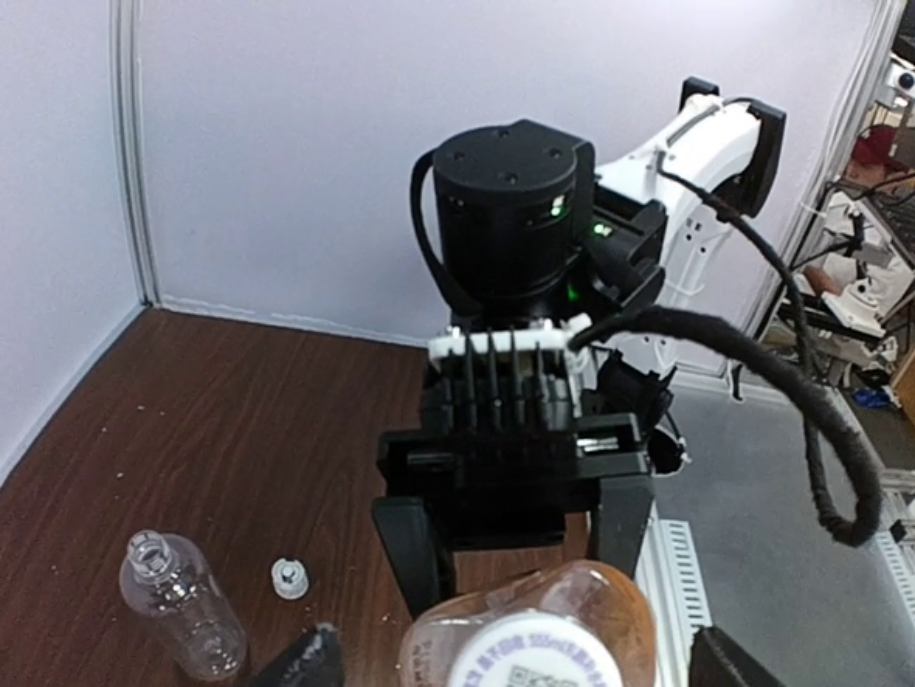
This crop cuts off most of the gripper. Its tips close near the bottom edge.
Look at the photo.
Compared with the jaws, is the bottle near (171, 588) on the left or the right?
Left

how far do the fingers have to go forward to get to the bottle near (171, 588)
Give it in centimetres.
13.1 cm

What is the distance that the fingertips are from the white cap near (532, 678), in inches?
0.6 in

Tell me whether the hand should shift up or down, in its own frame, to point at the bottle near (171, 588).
Down

